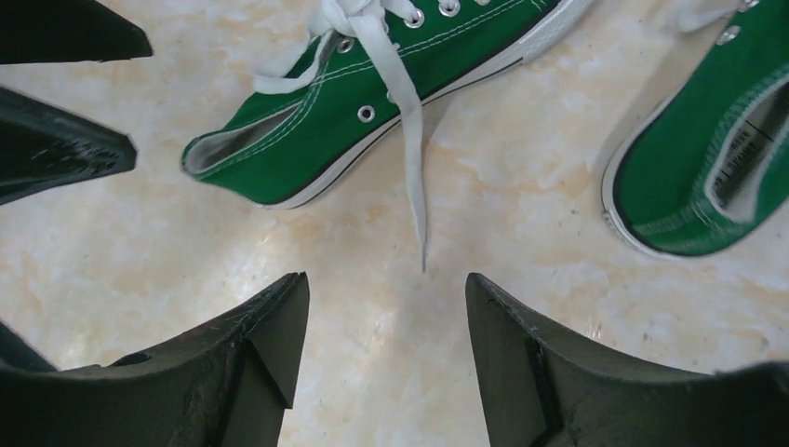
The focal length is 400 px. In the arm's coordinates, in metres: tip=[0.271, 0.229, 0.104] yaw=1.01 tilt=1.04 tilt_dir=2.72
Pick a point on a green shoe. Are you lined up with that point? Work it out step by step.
Green shoe: pixel (697, 172)
Going straight down, the gripper lands at: (419, 285)
Gap right in the image ≈ 0.114 m
Gap up in the image ≈ 0.040 m
Image right, in the arm's axes = (cos(yaw), sin(yaw)) = (cos(1.01), sin(1.01)) = (0.532, 0.847)
Image up, in the arm's axes = (-sin(yaw), cos(yaw)) = (-0.847, 0.532)
Move = gap right * image right + gap up * image up = 0.114 * (0.532, 0.847) + 0.040 * (-0.847, 0.532) = (0.027, 0.118) m
Target = tip + move = (0.271, 0.229) + (0.027, 0.118) = (0.298, 0.347) m
Length of the move = sqrt(0.027^2 + 0.118^2) = 0.121 m
Lined up (within 0.02 m)? 0.121 >= 0.02, so no
